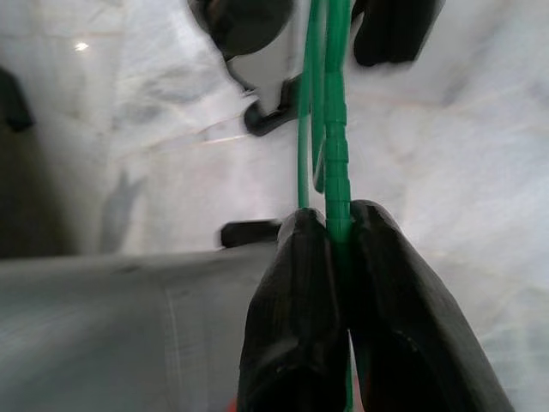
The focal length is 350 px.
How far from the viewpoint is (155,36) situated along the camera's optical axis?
83.0cm

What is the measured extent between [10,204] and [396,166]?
3.082 ft

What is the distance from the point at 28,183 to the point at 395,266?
110.1cm

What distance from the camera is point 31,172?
0.93 m

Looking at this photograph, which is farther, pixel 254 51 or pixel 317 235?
pixel 254 51

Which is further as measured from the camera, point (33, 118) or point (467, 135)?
point (33, 118)

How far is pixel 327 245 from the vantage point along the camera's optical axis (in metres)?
0.07

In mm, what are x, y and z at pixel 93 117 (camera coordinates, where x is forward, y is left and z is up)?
(897, 470, 221)

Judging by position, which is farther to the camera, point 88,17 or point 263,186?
point 88,17

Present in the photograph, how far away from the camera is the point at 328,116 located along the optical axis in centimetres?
8.6

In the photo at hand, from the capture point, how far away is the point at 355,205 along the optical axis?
8.3 centimetres

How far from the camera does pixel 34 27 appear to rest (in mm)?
920

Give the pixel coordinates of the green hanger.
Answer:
(334, 137)

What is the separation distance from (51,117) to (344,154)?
106.6 centimetres

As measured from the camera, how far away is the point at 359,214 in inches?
3.13

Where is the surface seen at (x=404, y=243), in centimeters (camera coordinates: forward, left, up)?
(7.1, -2.6, -0.8)

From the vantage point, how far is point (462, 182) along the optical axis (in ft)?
1.97
